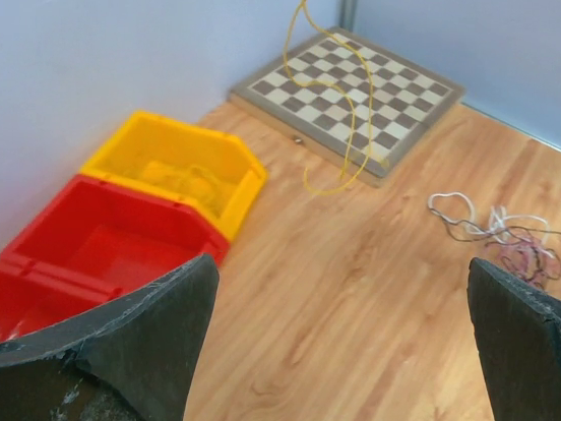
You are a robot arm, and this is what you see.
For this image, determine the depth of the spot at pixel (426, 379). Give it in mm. 450 millimeters.
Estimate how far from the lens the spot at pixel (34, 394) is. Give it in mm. 66 millimeters.
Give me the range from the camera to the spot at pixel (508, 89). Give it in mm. 756 millimeters.
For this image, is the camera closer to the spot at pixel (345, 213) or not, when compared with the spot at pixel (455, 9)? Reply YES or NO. YES.
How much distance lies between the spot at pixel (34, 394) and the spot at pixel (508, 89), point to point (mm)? 861 millimeters.
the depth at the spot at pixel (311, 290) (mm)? 520 millimeters.
